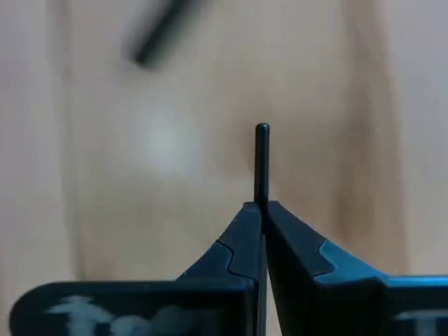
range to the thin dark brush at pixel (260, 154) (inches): 4
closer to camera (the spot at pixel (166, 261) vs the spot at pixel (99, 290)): spot at pixel (99, 290)
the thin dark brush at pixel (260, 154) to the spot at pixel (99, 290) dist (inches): 3
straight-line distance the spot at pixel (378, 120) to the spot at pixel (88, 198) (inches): 5
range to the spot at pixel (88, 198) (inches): 5
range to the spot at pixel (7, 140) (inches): 5
